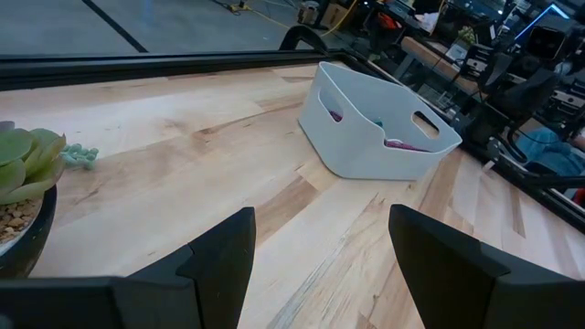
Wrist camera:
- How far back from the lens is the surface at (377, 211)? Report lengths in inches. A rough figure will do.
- 13 in or so.
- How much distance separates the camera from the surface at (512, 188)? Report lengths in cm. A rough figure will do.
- Roughly 61 cm.
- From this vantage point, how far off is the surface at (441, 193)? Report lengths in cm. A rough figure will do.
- Roughly 44 cm from the viewpoint.
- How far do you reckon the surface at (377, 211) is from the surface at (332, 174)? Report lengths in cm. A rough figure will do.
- Best guess: 7 cm.
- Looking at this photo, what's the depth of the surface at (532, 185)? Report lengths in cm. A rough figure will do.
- 61 cm, roughly.
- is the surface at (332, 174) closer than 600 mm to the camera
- yes
